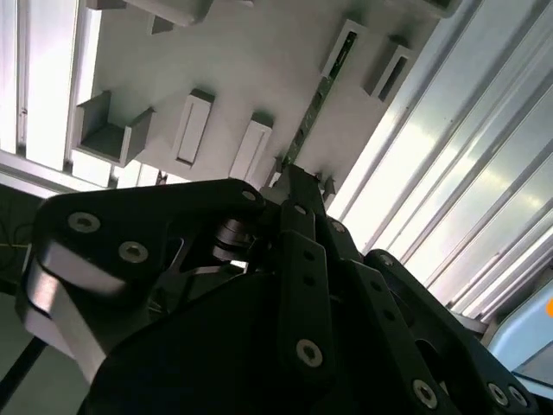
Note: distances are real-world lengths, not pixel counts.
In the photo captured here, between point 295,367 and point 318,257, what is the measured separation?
0.132 ft

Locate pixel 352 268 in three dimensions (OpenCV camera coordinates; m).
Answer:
(0.023, 0.019, 0.101)

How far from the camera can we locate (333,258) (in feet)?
0.367

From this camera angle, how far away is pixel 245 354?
6.7 cm

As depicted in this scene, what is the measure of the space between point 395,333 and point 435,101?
0.737 ft

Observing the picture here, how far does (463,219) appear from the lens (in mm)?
305

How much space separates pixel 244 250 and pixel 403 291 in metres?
0.054

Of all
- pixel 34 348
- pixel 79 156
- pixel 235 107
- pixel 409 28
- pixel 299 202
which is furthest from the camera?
pixel 34 348

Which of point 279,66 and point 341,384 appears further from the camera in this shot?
point 279,66

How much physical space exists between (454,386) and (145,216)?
0.296 feet

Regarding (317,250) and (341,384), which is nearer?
(341,384)

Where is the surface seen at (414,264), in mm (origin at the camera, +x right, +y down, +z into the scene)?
(136, 58, 334)

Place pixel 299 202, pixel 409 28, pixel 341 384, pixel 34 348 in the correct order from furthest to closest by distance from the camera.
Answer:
pixel 34 348
pixel 409 28
pixel 299 202
pixel 341 384

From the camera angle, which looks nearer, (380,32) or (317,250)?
(317,250)

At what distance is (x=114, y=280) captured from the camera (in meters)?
0.068

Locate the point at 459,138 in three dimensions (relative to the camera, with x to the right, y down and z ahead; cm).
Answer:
(14.5, -5.2, 26.7)

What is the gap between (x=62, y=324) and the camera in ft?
0.240

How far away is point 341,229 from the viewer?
5.21 inches

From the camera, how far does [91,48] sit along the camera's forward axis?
0.808 ft

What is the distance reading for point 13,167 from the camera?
305mm

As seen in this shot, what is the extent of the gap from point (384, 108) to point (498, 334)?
26.5 centimetres

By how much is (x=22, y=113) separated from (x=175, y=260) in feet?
0.876

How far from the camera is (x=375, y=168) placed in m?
0.284
